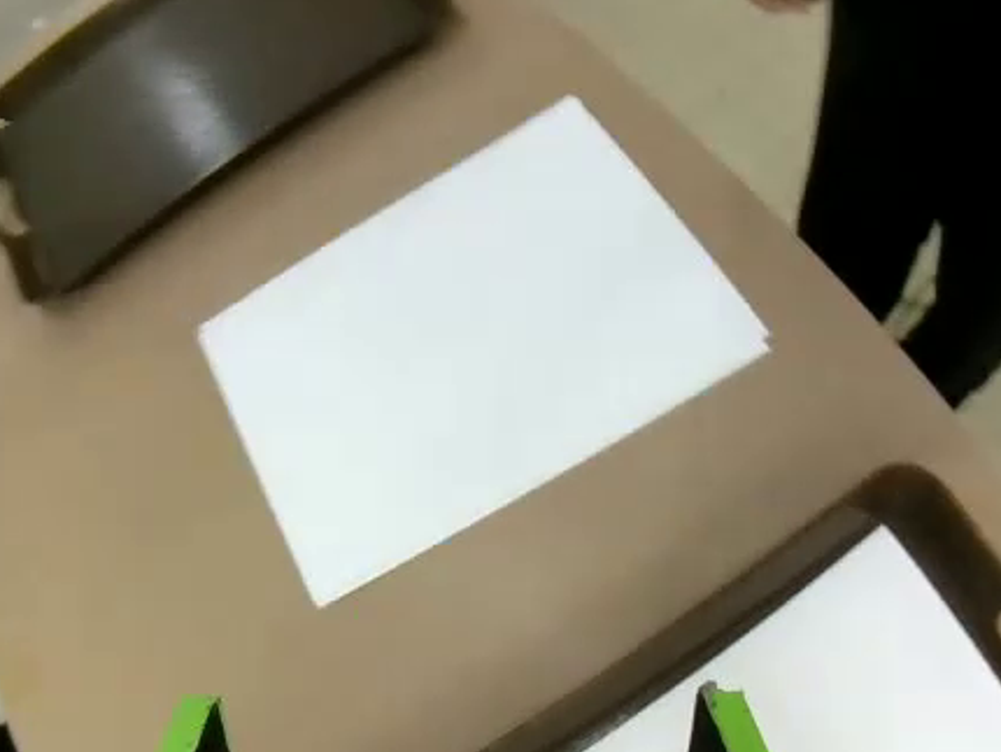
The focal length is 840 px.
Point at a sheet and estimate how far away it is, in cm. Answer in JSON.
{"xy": [480, 336], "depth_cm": 49.5}
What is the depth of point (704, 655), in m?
0.411
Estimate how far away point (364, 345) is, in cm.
51.2
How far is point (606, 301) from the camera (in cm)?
48.4
